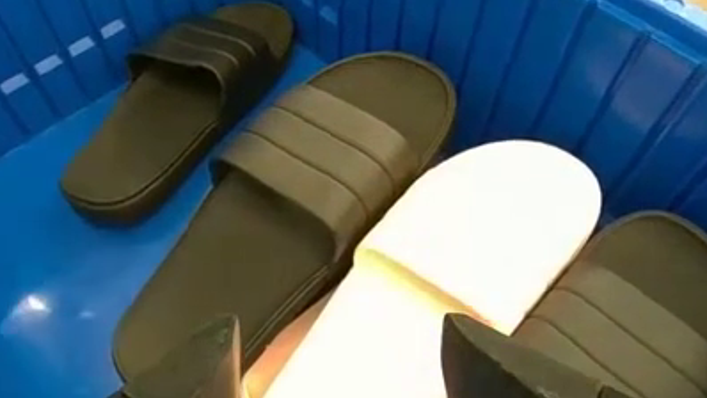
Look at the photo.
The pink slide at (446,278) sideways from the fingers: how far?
0.068 m to the right
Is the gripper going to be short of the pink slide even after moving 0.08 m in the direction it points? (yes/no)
yes
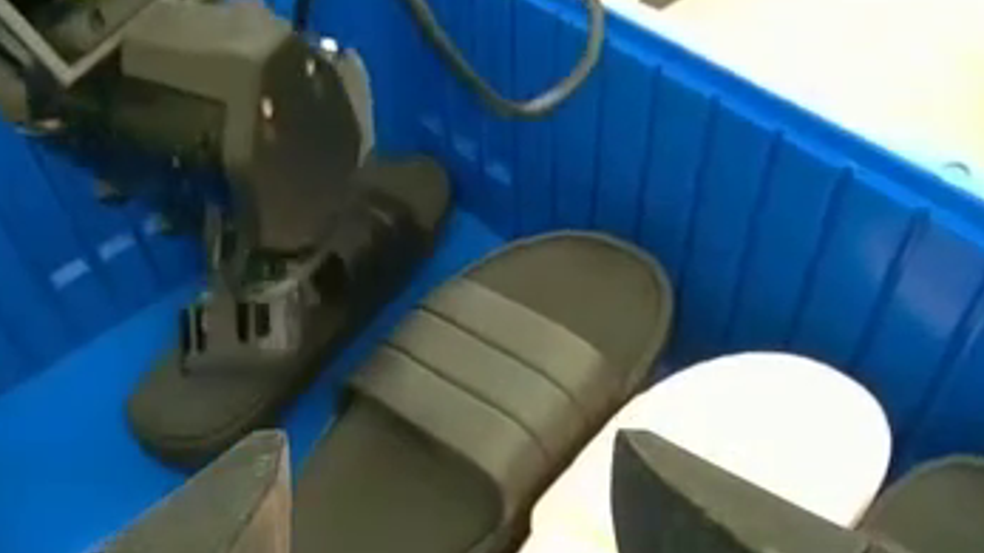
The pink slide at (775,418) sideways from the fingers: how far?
0.147 m to the right
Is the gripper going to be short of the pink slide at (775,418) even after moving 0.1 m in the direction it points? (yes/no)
yes
